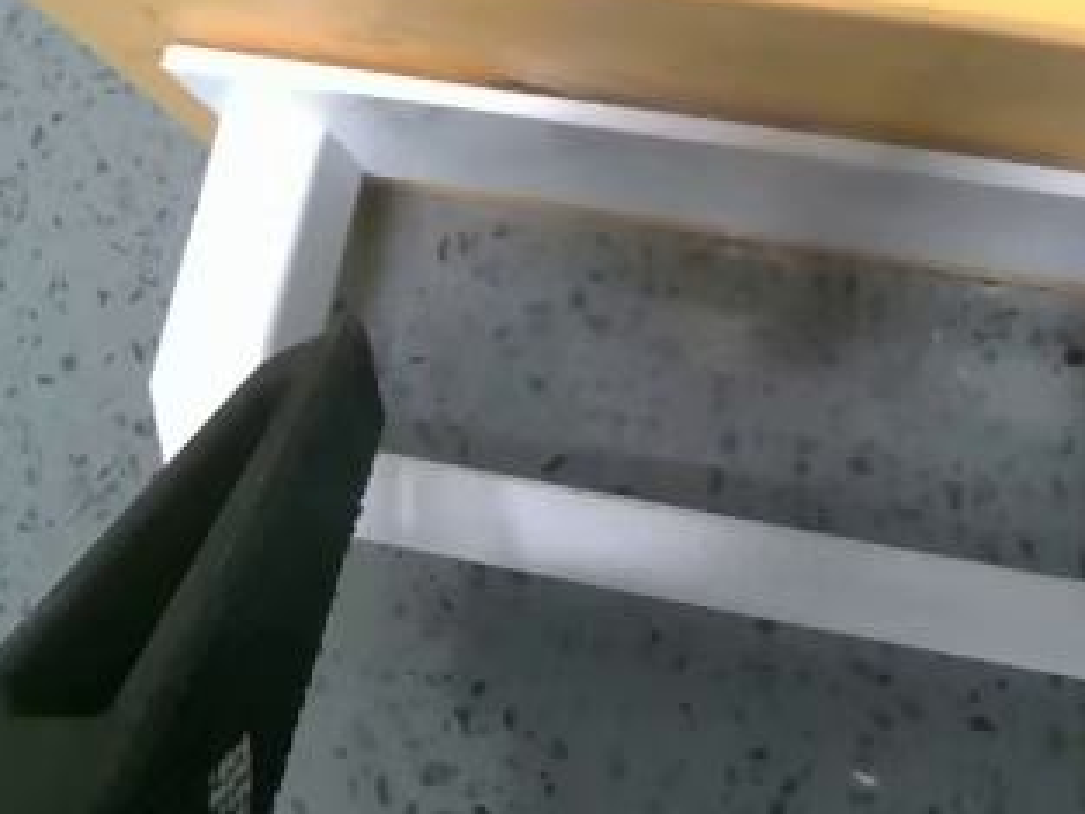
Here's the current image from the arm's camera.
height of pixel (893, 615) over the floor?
0.032 metres

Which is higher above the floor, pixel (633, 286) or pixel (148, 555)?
Pixel (148, 555)

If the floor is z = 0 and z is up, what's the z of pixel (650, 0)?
0.067 metres

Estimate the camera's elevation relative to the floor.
0.167 metres

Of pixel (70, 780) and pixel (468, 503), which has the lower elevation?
Pixel (468, 503)

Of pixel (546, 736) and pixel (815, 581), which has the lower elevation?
Pixel (546, 736)

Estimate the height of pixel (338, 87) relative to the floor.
0.047 metres

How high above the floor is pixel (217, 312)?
0.034 metres

